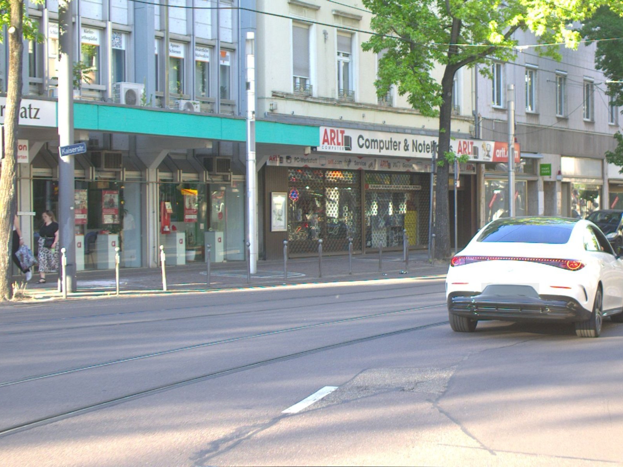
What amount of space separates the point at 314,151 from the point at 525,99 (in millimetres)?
18501

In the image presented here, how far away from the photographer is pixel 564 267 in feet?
49.5

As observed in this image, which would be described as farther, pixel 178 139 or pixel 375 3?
pixel 375 3

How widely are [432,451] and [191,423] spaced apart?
1.87 metres

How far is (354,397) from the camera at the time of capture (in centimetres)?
1117

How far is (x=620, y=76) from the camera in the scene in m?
55.3

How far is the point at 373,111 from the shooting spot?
44.2 m

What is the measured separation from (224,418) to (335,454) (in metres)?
1.61

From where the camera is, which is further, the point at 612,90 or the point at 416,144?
the point at 612,90

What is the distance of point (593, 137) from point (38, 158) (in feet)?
119

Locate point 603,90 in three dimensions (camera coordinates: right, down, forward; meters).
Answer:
(13.55, -6.61, 61.87)

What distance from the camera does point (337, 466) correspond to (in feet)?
27.0

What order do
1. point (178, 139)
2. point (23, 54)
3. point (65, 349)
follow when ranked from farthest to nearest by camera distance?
1. point (178, 139)
2. point (23, 54)
3. point (65, 349)

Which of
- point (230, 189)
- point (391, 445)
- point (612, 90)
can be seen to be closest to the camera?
point (391, 445)

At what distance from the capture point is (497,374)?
41.6ft

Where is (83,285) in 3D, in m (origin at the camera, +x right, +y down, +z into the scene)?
(-4.54, 1.03, 26.65)

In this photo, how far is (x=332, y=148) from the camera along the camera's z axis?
127ft

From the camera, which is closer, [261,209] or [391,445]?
[391,445]

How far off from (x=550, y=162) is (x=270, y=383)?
4613 cm

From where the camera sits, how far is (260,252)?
33529 mm

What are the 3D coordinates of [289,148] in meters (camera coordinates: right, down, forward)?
(-0.62, -2.43, 38.52)

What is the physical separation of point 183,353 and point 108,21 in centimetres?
2092

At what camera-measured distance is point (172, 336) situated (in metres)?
16.4
